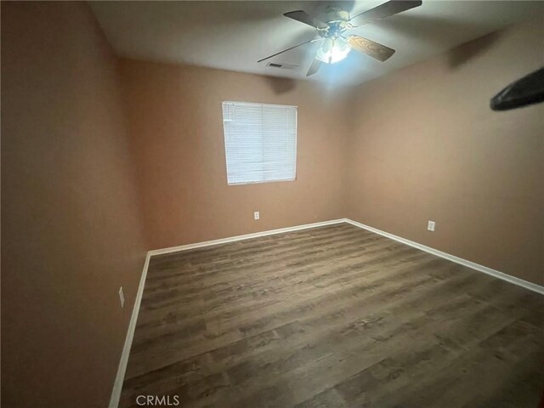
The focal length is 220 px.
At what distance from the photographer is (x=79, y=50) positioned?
127 cm

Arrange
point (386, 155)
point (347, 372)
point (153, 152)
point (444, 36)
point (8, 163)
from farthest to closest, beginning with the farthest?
point (386, 155)
point (153, 152)
point (444, 36)
point (347, 372)
point (8, 163)

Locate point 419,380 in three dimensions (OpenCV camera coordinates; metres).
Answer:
(0.85, 1.02, 1.27)

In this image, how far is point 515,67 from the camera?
1.99m

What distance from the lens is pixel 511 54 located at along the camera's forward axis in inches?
79.0

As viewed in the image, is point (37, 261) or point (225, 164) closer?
point (37, 261)

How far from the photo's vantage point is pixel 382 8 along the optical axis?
4.68 ft

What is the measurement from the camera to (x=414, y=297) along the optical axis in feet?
6.52

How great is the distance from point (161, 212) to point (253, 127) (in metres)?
1.72

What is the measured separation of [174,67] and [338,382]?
11.2ft

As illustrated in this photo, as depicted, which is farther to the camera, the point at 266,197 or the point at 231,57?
the point at 266,197

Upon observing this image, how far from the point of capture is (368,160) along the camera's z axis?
11.8 feet

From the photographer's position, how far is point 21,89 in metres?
0.72

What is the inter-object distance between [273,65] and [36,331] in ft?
9.94

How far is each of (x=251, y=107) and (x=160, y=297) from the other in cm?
259

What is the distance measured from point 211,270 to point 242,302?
2.30 feet

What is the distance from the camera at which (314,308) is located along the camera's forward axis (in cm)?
189

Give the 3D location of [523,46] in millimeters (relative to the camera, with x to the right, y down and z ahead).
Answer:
(2208, -1386, 1937)

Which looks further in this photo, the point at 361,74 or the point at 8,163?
the point at 361,74

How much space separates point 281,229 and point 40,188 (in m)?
3.11

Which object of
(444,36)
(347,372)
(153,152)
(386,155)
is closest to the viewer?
(347,372)

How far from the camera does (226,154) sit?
3098mm

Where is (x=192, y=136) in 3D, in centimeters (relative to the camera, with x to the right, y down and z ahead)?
(-104, -88, 288)
